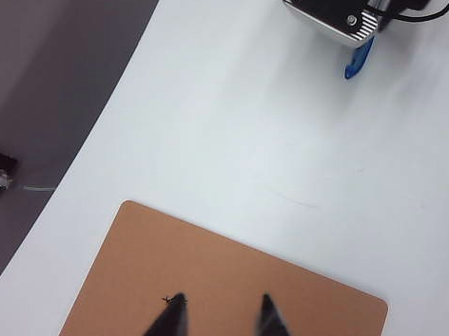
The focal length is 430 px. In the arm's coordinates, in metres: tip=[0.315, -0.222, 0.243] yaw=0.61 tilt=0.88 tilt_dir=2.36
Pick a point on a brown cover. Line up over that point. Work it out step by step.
Brown cover: pixel (155, 255)
Where the gripper would land: (323, 305)
Error right in the picture ≈ -0.148 m
Error up in the picture ≈ 0.038 m
Picture right, in the arm's axes = (cos(yaw), sin(yaw)) = (cos(0.61), sin(0.61)) = (0.820, 0.573)
Picture up, in the arm's axes = (-sin(yaw), cos(yaw)) = (-0.573, 0.820)
Move = error right × picture right + error up × picture up = -0.148 × (0.820, 0.573) + 0.038 × (-0.573, 0.820) = (-0.143, -0.054) m
New position = tip + move = (0.315, -0.222) + (-0.143, -0.054) = (0.172, -0.276) m
Distance to move = √((-0.143)² + (-0.054)²) = 0.153 m
Already lined up (within 0.02 m)? 0.153 ≥ 0.02, so no
